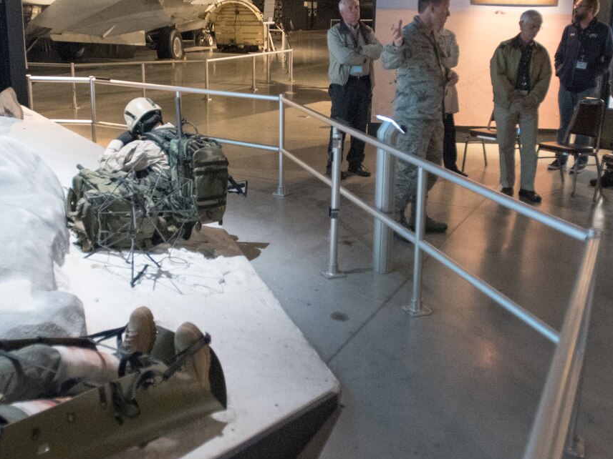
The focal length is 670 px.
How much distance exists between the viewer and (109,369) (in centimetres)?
244

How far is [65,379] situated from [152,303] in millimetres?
1251

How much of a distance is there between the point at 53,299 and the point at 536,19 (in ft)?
13.6

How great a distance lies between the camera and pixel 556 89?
8236mm

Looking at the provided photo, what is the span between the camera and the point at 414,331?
3.51m

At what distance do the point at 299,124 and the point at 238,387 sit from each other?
6.70 metres

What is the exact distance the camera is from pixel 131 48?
17.6 m

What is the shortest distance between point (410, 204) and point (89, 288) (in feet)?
8.05

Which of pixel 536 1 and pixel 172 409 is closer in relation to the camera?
pixel 172 409

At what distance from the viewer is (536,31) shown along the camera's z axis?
17.5ft

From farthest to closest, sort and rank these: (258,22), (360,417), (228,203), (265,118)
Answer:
(258,22), (265,118), (228,203), (360,417)

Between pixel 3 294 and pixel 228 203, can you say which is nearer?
pixel 3 294

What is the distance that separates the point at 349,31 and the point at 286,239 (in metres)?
2.10

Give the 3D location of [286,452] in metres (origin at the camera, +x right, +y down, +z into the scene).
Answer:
(-0.08, 0.85, 2.63)

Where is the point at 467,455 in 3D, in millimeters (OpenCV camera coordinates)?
(599, 843, 2616)

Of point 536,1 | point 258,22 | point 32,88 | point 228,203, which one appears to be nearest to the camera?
point 228,203

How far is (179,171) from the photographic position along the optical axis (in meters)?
4.17

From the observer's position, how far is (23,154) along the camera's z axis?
163 inches

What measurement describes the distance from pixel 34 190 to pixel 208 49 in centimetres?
1650

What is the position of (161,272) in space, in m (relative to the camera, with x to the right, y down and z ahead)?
(-0.86, 0.25, 3.94)

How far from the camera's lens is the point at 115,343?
10.3 feet

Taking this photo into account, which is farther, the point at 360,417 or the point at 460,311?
the point at 460,311

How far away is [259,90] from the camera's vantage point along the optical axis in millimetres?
11472
